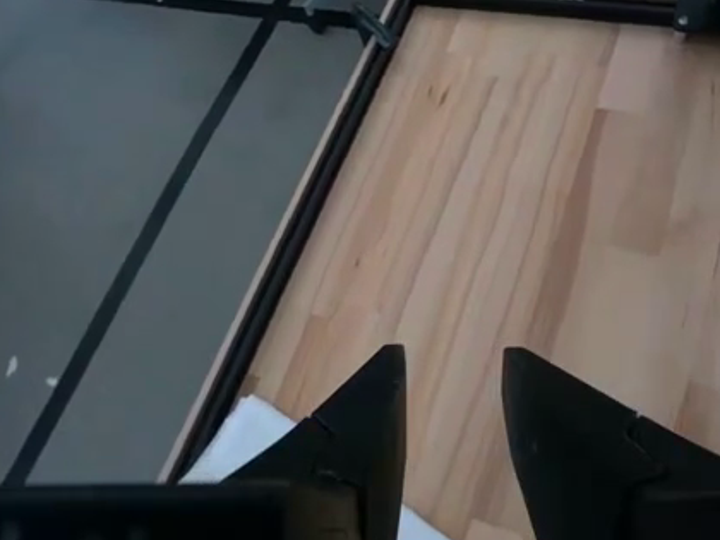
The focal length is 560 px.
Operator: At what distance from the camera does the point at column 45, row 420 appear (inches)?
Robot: 64.2 inches
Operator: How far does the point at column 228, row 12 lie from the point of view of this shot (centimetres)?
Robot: 215.7 centimetres
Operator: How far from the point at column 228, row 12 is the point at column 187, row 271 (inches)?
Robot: 42.7 inches
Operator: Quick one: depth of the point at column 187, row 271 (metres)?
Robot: 1.698 metres
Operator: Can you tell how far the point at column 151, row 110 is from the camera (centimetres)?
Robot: 204.6 centimetres
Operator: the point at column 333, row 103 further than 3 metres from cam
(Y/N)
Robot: N
